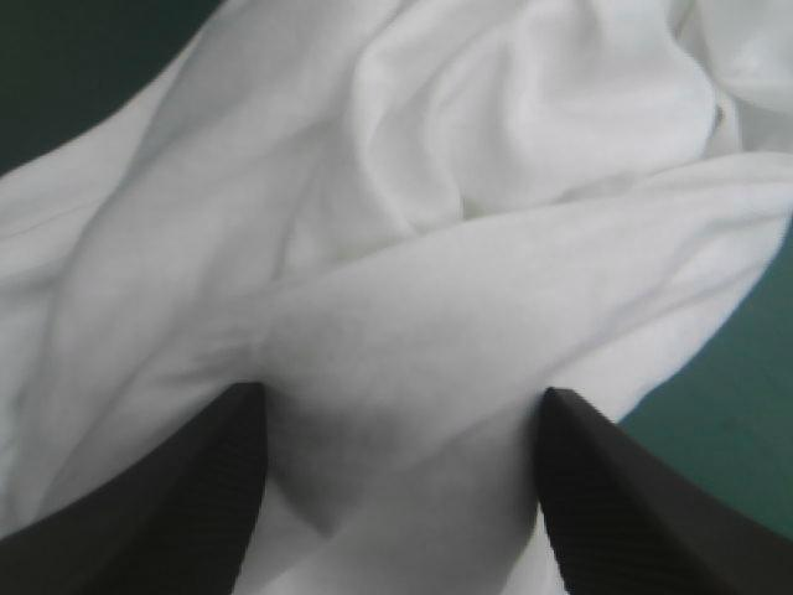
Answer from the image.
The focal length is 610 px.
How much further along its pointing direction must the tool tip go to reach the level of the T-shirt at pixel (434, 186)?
Close to 1.8 centimetres.
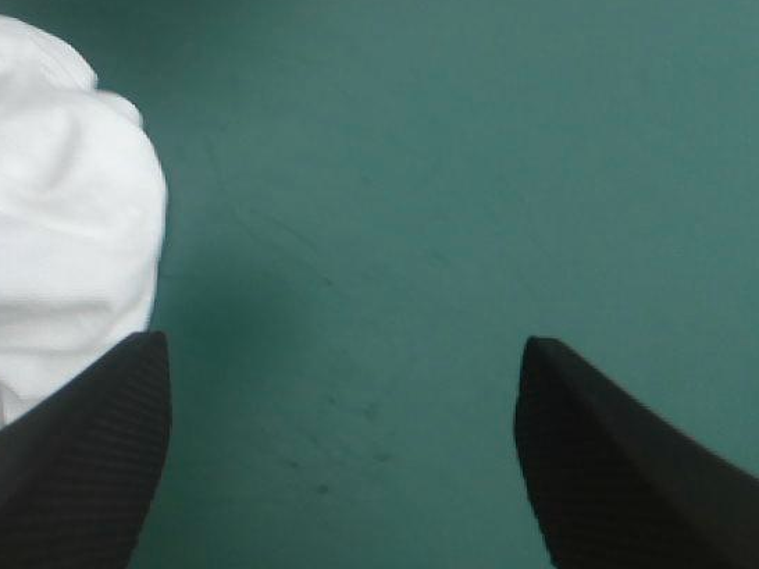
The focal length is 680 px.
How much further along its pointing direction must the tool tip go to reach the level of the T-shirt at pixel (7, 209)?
Close to 14.3 centimetres.
